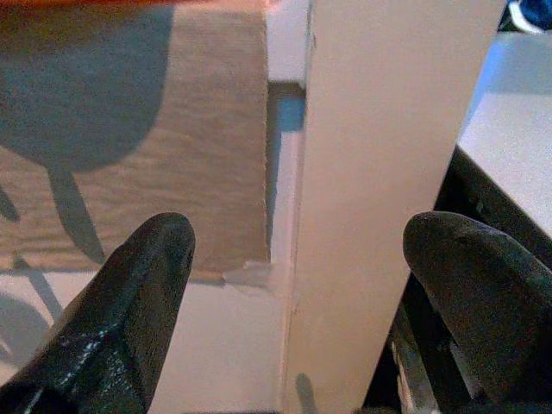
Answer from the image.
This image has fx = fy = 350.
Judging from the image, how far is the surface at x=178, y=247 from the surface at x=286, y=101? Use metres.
~0.149 m

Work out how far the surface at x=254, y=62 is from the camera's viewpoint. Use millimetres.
~192 mm

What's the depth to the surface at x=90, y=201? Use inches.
~10.3 in

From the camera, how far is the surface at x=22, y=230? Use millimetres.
~287 mm

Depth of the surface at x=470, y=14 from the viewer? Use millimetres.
~175 mm

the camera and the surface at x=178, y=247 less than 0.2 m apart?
yes

